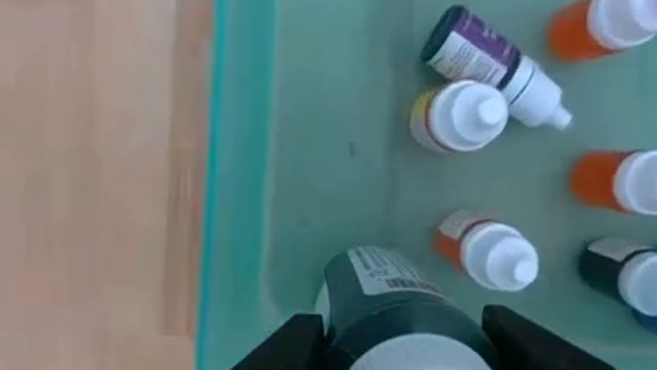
**Question:** Tell me the distance from the camera to the green tray.
[A] 0.353 m [B] 0.765 m [C] 0.163 m [D] 1.658 m
**Answer:** C

**Question:** Tell me the distance from the camera to the tiny white-capped bottle @ <478, 242>.
[A] 0.141 m [B] 0.219 m [C] 0.091 m
**Answer:** A

**Question:** How wide is the tiny white-capped bottle @ <478, 242>, so I know how far to open the claw?
**Answer:** 0.016 m

